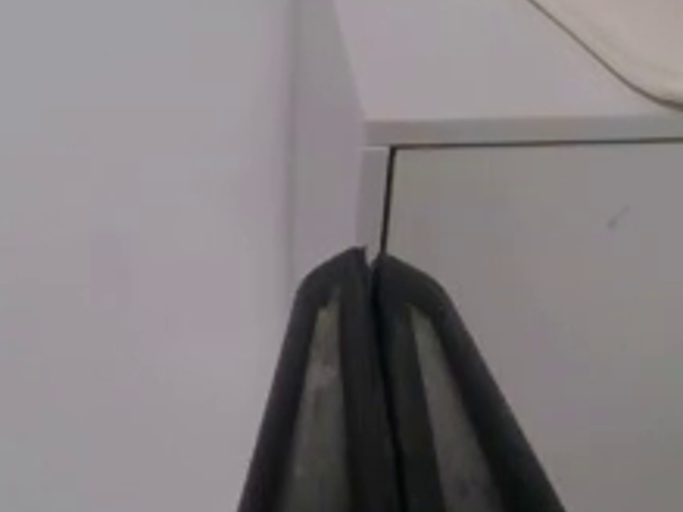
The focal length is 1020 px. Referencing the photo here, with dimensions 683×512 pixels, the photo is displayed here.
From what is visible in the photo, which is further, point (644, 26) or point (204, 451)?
point (204, 451)

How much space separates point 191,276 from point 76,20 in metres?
0.209

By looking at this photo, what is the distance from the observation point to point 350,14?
0.426 m

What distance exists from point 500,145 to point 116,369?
20.01 inches

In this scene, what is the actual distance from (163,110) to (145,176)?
53mm

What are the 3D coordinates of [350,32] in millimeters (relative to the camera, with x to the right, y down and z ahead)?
(2, -87, 410)

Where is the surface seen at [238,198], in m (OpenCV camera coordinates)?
(-0.075, -0.040, 0.723)

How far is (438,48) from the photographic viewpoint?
0.404 m

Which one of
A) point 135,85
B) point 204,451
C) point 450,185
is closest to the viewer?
point 450,185

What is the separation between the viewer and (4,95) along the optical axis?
0.656 metres

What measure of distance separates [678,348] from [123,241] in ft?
1.375

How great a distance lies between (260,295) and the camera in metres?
0.767

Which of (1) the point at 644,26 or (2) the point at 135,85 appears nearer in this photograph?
(1) the point at 644,26

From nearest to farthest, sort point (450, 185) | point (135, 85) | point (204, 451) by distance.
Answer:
point (450, 185) < point (135, 85) < point (204, 451)

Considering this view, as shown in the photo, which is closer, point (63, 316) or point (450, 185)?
point (450, 185)

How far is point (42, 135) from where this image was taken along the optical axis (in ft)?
2.217

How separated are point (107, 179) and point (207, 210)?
73mm

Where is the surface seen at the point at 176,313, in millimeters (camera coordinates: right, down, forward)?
(-130, 45, 777)

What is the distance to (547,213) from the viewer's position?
1.287ft

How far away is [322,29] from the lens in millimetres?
480

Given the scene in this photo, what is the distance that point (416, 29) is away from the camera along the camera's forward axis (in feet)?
1.367

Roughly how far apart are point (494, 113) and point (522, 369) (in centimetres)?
12.8

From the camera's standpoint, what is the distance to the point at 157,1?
637 millimetres
